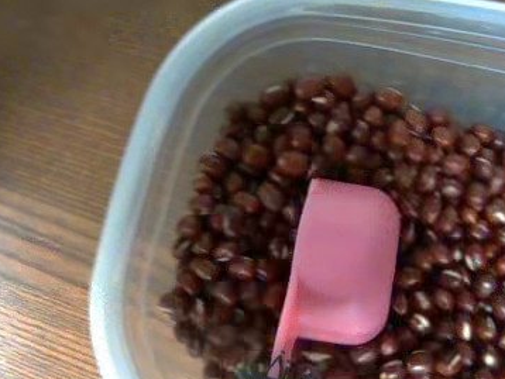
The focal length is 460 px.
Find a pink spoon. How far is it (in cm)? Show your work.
Pixel: (347, 240)
Endpoints: (291, 274), (389, 295)
Size in the image = sqrt((389 - 291)^2 + (295 - 274)^2) = 100 px
Actual size: about 2.7 cm
Distance = focal length * actual size / size in the image = 460 * 2.7 / 100 = 12.4 cm
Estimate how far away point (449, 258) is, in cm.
12.3
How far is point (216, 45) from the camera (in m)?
0.107
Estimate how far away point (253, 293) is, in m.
0.120
